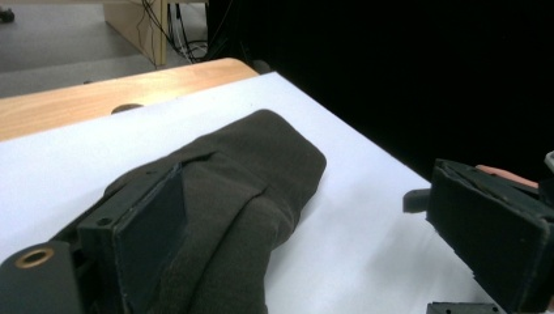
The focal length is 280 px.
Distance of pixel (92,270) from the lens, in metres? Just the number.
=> 0.058
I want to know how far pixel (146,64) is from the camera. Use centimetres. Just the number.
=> 151.3
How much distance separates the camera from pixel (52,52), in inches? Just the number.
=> 53.9
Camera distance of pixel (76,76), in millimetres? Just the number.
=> 1294
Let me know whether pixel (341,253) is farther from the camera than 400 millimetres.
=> No.
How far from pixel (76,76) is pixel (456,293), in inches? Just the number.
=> 62.3
